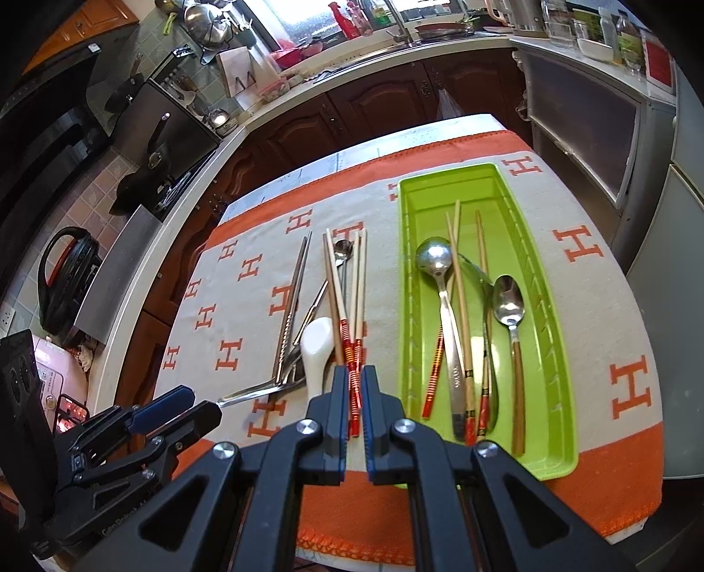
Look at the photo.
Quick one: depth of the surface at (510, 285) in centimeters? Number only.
19.9
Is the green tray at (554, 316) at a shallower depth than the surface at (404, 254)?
Yep
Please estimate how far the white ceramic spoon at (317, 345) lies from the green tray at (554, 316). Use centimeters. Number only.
20.3
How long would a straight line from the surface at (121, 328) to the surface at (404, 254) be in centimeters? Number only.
53.0
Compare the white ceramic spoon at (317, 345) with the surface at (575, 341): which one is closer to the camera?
surface at (575, 341)
